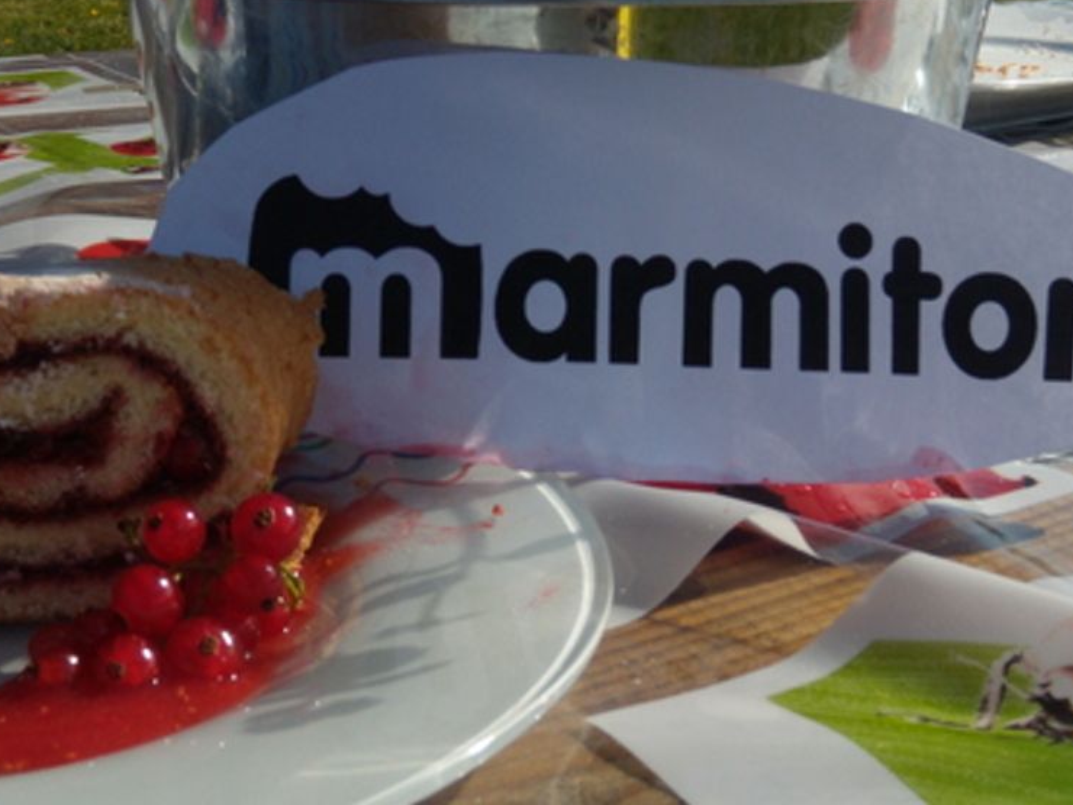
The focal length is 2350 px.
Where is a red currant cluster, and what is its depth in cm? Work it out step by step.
Location: (184, 599)
Edge pixels: (39, 679), (303, 530)
Span in pixels = sqrt((303 - 39)^2 + (679 - 530)^2) = 303 px
Actual span: about 4.1 cm
Distance = focal length * actual span / span in pixels = 2350 * 4.1 / 303 = 31.8 cm
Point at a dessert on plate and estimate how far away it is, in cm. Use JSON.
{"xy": [12, 435], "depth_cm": 34.5}
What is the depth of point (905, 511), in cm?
35.6
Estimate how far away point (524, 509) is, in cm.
34.2
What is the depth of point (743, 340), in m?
0.364
